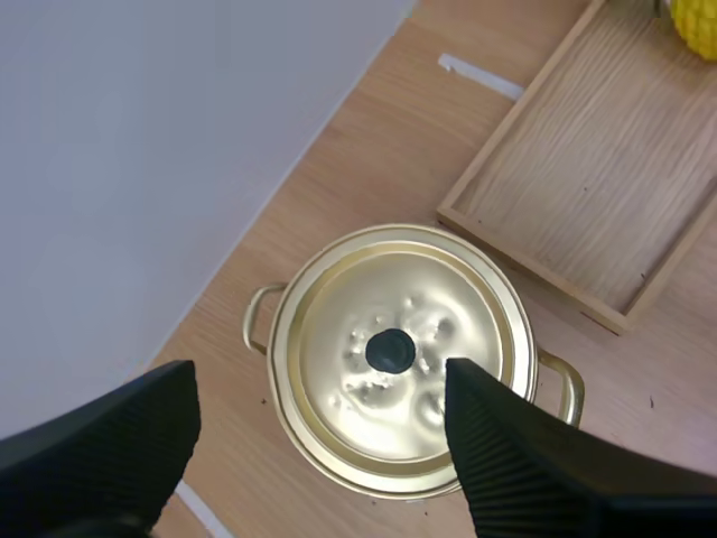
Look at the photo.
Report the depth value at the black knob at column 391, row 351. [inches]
About 9.9 in
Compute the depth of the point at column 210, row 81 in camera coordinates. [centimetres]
About 29.2 cm
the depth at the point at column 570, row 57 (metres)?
About 0.360 m
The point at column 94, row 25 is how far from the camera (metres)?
About 0.219 m
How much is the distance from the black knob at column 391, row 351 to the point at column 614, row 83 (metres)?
About 0.284 m
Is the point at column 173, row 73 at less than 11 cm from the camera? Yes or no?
No
